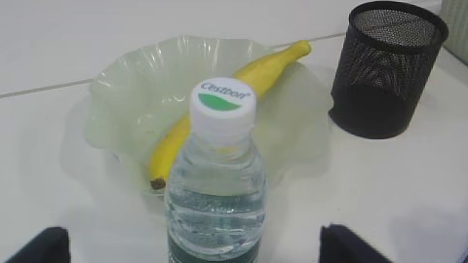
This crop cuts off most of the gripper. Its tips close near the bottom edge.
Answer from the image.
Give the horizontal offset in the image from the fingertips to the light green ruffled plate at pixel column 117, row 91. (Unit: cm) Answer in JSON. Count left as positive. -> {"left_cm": 6.8}
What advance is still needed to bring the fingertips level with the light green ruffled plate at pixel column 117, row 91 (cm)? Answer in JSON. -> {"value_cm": 33.0}
